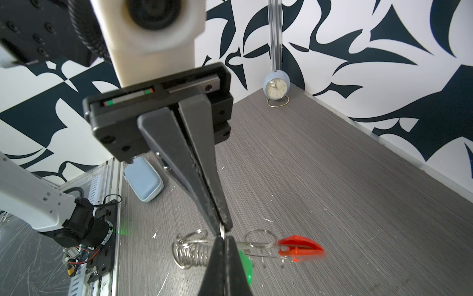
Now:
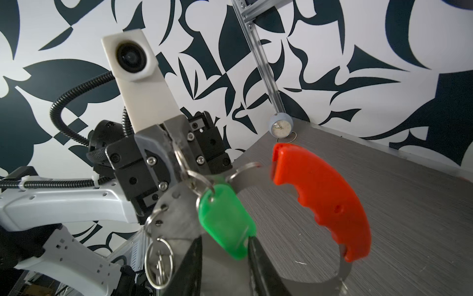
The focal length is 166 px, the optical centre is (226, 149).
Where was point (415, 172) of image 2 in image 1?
[389, 159]
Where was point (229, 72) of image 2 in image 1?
[233, 1]
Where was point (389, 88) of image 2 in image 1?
[402, 70]
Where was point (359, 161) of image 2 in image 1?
[343, 139]
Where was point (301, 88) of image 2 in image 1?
[308, 47]
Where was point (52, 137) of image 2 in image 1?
out of view
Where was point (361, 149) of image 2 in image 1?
[348, 128]
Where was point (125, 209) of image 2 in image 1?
[82, 132]
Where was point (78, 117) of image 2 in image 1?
out of view
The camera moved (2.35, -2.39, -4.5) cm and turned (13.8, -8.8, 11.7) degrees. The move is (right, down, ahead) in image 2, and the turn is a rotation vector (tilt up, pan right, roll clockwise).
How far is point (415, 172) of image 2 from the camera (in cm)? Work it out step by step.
Same point in image 1: (389, 159)
Lens distortion: small
Without the rotation = (389, 159) rotated by (-13.8, 8.8, -11.7) degrees = (456, 162)
Disparity in x = 456 - 415 = 41 px
Pixels from centre = 456 - 226 = 230 px
Depth = (focal length * move right - pixels from centre * move ahead) / disparity = (166 * 2.35 - 230 * (-4.5)) / 41 = (390.1 - (-1035)) / 41 = 1425.1 / 41 = 34.8 cm
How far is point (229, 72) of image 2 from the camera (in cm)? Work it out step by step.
Same point in image 1: (233, 1)
Lens distortion: small, but non-square pixels can throw off triangulation
Depth: about 65.8 cm
